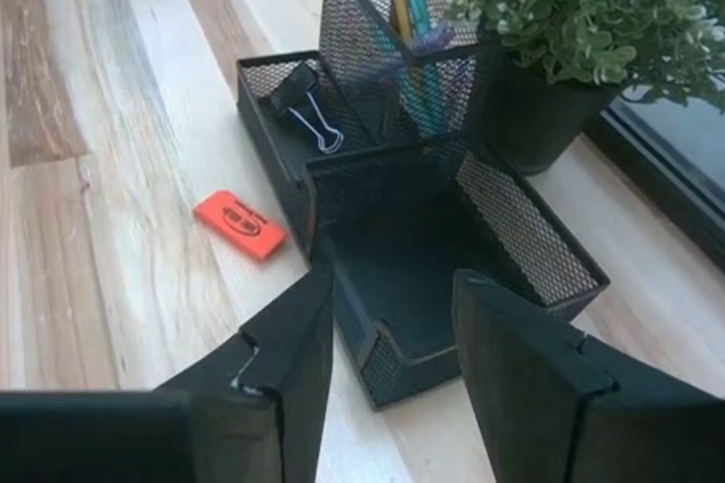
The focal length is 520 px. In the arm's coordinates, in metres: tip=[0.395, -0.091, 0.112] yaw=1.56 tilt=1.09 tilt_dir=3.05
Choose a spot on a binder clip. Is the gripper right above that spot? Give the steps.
Binder clip: at (297, 91)
Where the gripper would land: (321, 459)
Offset right in the picture ≈ -0.026 m
Offset up in the picture ≈ 0.197 m
Picture right, in the arm's axes = (cos(yaw), sin(yaw)) = (cos(1.56), sin(1.56)) = (0.011, 1.000)
Picture up, in the arm's axes = (-sin(yaw), cos(yaw)) = (-1.000, 0.011)
Move = offset right × picture right + offset up × picture up = -0.026 × (0.011, 1.000) + 0.197 × (-1.000, 0.011) = (-0.197, -0.024) m
Target = tip + move = (0.395, -0.091) + (-0.197, -0.024) = (0.198, -0.115) m
Distance to move = √((-0.197)² + (-0.024)²) = 0.198 m
Lined up (within 0.02 m)? 0.198 ≥ 0.02, so no
